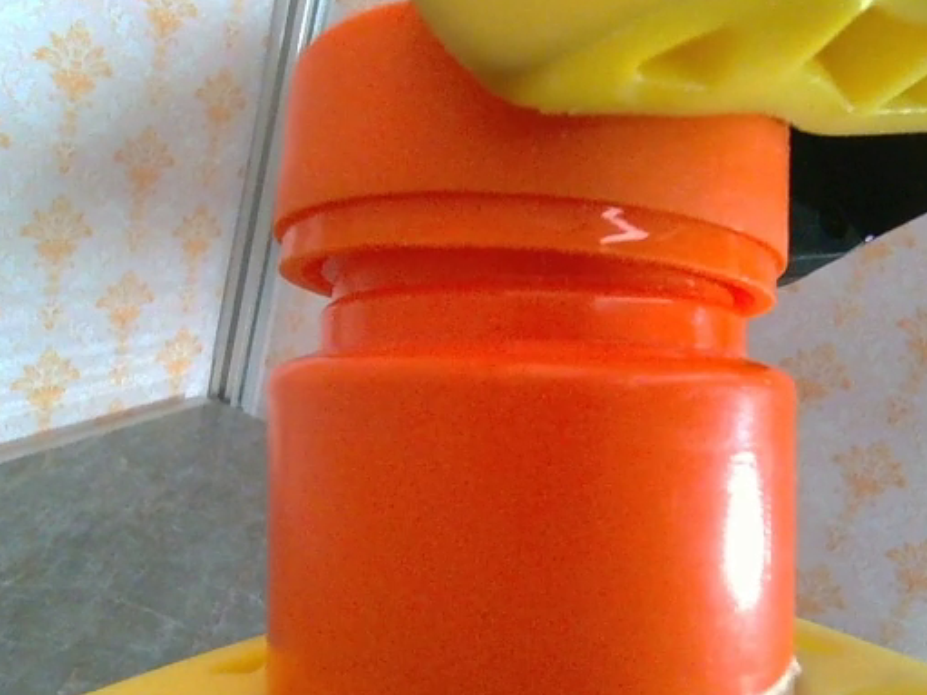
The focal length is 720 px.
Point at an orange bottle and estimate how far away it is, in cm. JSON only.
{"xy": [534, 441], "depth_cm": 5.1}
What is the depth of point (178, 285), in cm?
68.2
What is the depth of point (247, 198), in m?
0.710
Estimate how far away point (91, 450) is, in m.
0.572
